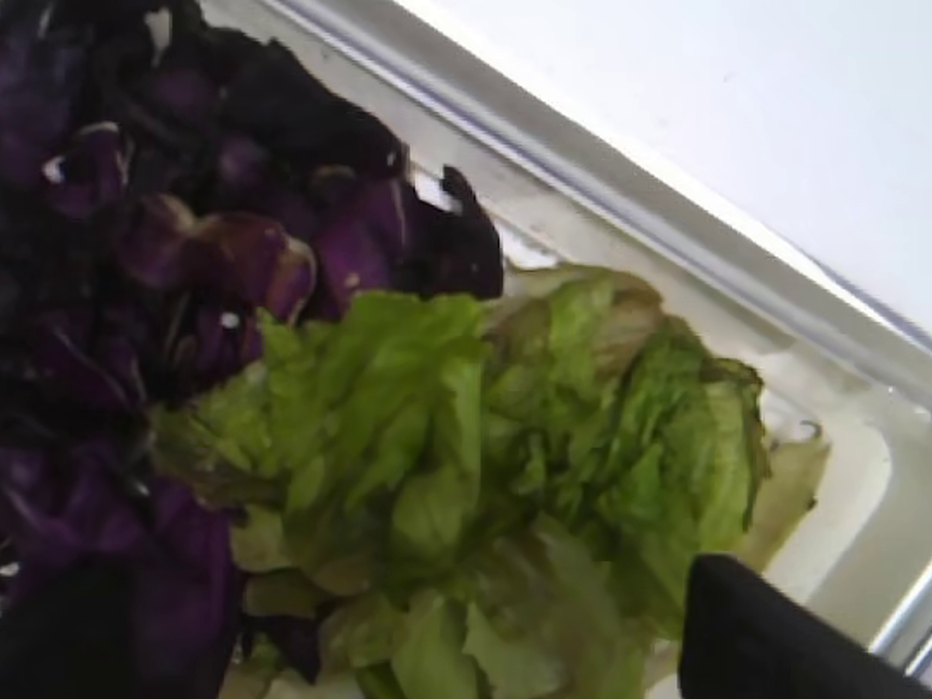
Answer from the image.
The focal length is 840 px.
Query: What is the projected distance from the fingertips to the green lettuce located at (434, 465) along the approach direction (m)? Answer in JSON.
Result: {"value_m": 0.028}
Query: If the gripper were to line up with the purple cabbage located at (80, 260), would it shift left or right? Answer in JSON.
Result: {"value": "left"}
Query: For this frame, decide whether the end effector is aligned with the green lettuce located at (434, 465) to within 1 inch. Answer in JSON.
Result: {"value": true}
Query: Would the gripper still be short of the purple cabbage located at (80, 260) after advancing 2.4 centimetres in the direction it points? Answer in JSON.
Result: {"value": true}
